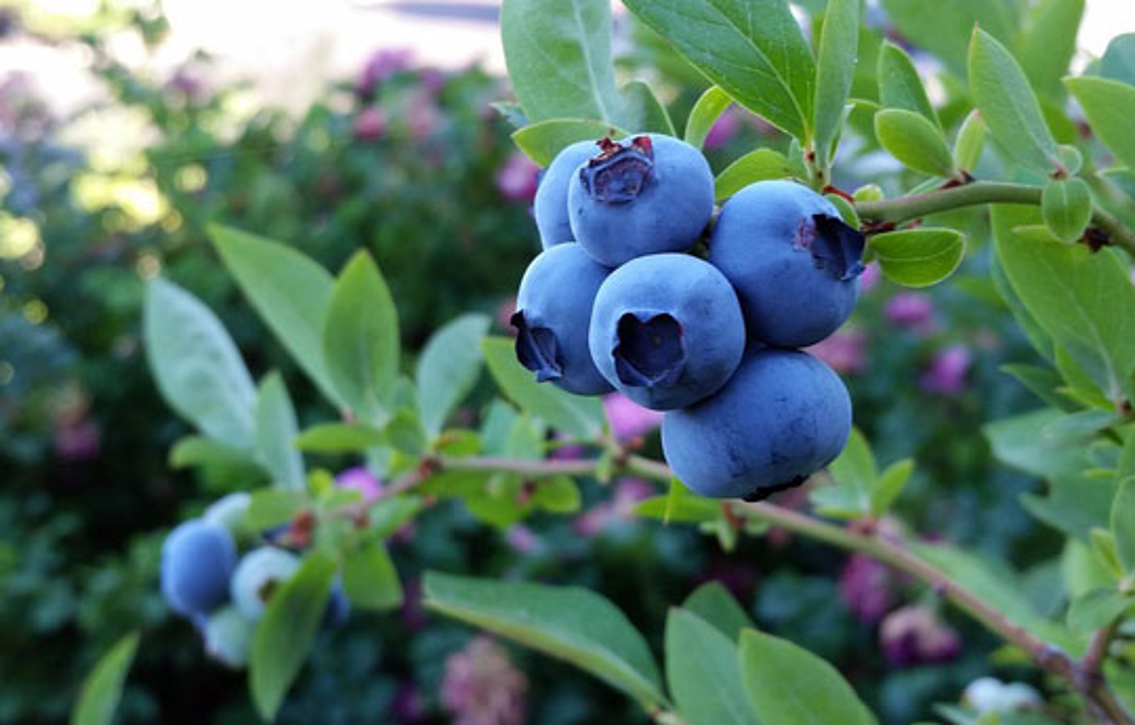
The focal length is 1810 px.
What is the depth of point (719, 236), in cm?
15.3
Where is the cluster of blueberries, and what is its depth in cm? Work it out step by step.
Position in the image: (692, 307)
Edge pixels: (549, 164), (835, 454)
Size in pixels = √((835 − 549)² + (454 − 164)²) = 407 px
Real size ≈ 3.4 cm
Depth = focal length × real size / size in pixels = 1810 × 3.4 / 407 = 15.1 cm
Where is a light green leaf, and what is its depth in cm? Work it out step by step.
Position in the image: (555, 627)
Edge pixels: (425, 576), (656, 669)
Size in pixels = √((656 − 425)² + (669 − 576)²) = 249 px
Real size ≈ 3.2 cm
Depth = focal length × real size / size in pixels = 1810 × 3.2 / 249 = 23.3 cm
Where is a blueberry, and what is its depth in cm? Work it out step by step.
Position in the image: (759, 427)
Edge pixels: (671, 467), (845, 389)
Size in pixels = √((845 − 671)² + (467 − 389)²) = 191 px
Real size ≈ 1.6 cm
Depth = focal length × real size / size in pixels = 1810 × 1.6 / 191 = 15.2 cm
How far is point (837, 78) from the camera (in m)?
0.16
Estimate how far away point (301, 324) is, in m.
0.25
